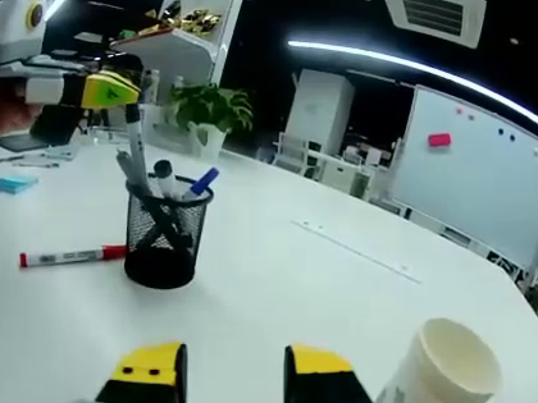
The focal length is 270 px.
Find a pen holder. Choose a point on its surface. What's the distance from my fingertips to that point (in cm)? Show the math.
Where the fingertips would meet: pixel (260, 326), depth ≈ 12.8 cm
Pen holder: pixel (165, 228), depth ≈ 23.7 cm
Ahead = object depth - fingertip depth = 23.7 - 12.8 = 10.9 cm
Right of the fingertips ≈ -7.7 cm
Down from the fingertips ≈ -4.5 cm
Distance = √(ahead² + right² + down²) = √(10.9² + (-7.7)² + (-4.5)²) = 14.1 cm
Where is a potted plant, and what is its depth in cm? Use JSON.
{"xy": [210, 113], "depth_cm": 93.2}
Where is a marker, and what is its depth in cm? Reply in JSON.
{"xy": [105, 253], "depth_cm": 27.7}
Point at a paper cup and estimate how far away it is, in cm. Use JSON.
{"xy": [441, 372], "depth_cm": 8.8}
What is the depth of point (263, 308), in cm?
26.9
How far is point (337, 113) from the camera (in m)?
5.00
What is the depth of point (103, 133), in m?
0.98
